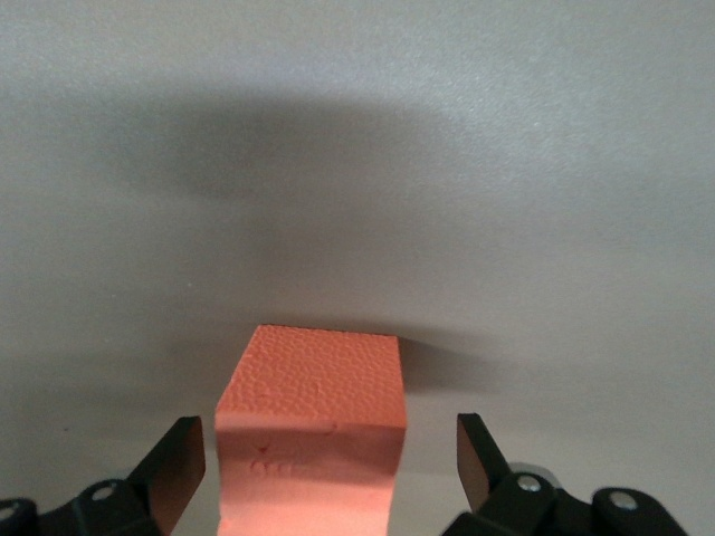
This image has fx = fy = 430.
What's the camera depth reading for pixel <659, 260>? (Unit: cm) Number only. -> 17.0
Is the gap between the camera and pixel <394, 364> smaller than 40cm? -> Yes.
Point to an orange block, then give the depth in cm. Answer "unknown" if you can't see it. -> <314, 431>, 12.8cm
